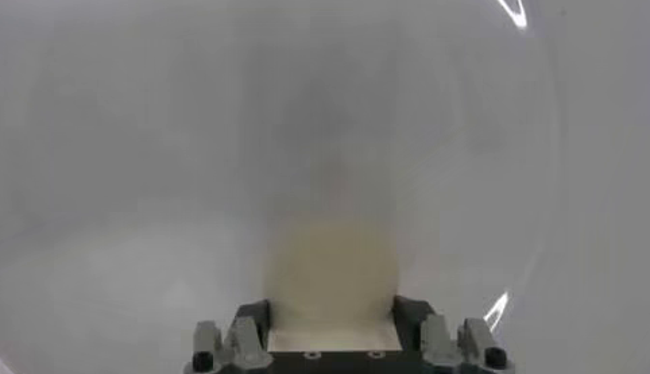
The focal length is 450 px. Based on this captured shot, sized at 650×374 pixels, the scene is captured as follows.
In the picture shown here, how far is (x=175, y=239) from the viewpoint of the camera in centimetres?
22.1

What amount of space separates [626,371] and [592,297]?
6.7 cm

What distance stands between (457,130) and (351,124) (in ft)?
0.216

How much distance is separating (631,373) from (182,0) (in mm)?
382

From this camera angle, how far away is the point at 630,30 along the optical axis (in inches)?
12.00

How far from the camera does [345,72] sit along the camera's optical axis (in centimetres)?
24.5

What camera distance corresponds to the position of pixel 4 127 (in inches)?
7.51

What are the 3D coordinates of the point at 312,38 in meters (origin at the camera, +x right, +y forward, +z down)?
(-0.007, 0.238, -0.078)

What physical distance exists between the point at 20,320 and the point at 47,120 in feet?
0.301

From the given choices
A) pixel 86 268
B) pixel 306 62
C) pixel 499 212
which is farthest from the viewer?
pixel 499 212

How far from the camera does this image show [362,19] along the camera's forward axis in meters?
0.245

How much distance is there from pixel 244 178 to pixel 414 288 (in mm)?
118

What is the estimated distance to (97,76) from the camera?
0.207 m

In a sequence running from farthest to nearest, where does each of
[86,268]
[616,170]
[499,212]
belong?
1. [616,170]
2. [499,212]
3. [86,268]

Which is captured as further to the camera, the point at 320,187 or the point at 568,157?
the point at 568,157

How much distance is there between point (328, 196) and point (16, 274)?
0.504 ft

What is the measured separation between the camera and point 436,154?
10.32 inches

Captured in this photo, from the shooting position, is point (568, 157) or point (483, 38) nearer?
point (483, 38)

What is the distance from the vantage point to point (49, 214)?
0.658 ft

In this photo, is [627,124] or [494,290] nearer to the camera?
[494,290]

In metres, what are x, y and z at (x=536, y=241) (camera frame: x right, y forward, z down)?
(0.131, 0.277, 0.034)

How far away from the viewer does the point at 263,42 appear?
0.231 meters

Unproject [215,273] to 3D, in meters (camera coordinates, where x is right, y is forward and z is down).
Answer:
(-0.057, 0.228, 0.045)
